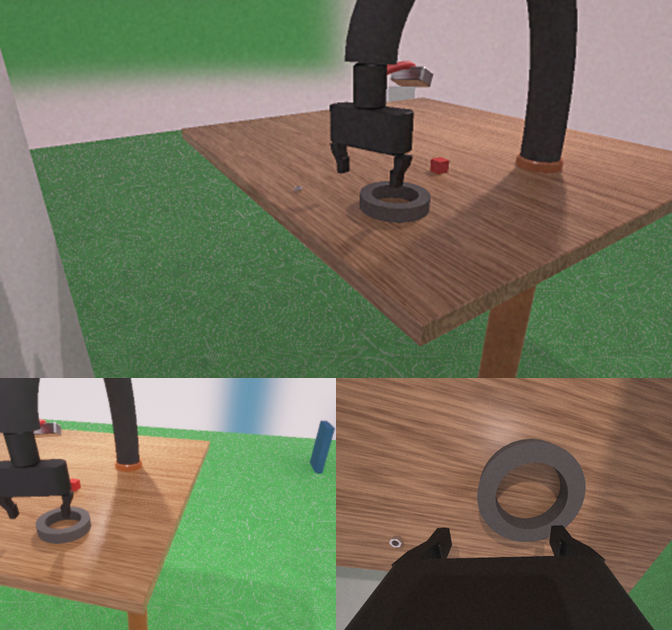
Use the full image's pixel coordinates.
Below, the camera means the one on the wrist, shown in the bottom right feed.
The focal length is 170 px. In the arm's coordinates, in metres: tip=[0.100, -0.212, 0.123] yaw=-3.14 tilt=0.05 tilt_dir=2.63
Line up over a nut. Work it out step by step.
Nut: pixel (396, 543)
Where the gripper would land: (500, 522)
Offset right in the image ≈ -0.131 m
Offset up in the image ≈ -0.040 m
Image right, in the arm's axes = (cos(yaw), sin(yaw)) = (cos(-3.14), sin(-3.14)) = (-1.000, -0.002)
Image up, in the arm's axes = (-sin(yaw), cos(yaw)) = (0.002, -1.000)
Move = offset right × image right + offset up × image up = -0.131 × (-1.000, -0.002) + (-0.040) × (0.002, -1.000) = (0.131, 0.040) m
New position = tip + move = (0.100, -0.212) + (0.131, 0.040) = (0.231, -0.172) m
Distance to move = √(0.131² + 0.040²) = 0.137 m
Lined up to begin with (within 0.02 m)? 0.137 ≥ 0.02, so no
